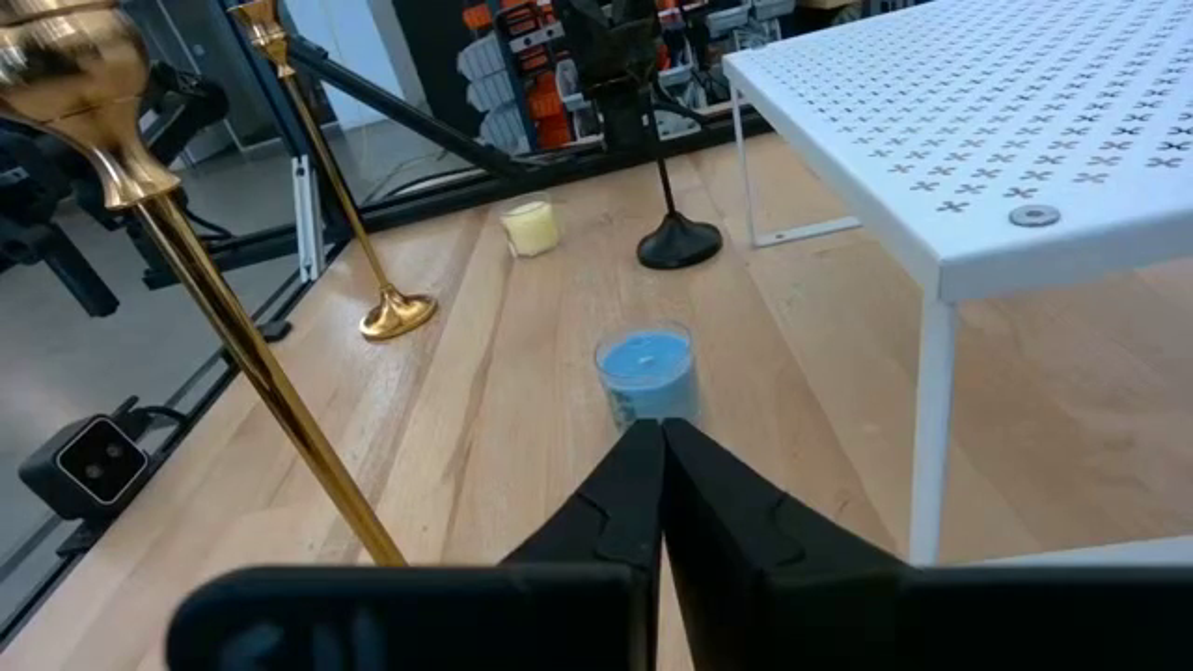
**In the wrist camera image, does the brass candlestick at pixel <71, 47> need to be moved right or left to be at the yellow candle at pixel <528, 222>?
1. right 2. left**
1

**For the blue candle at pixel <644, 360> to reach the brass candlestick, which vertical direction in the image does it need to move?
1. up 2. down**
1

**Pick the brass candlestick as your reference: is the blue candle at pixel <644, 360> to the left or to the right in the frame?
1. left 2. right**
2

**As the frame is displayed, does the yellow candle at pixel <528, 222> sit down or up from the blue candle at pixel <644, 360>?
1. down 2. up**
2

